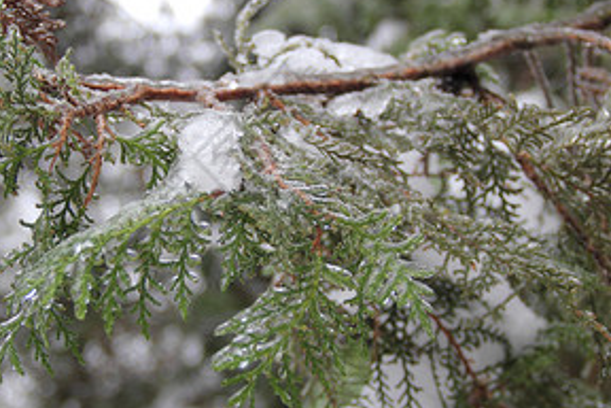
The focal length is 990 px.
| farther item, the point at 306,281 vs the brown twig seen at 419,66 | the brown twig seen at 419,66 |
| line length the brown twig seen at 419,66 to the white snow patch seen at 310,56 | 4.2 centimeters |
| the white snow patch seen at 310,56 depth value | 37.3 centimeters |
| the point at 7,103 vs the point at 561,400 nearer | the point at 7,103 |
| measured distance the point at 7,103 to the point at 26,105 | 0.5 centimeters |
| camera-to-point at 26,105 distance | 27.0 centimeters |
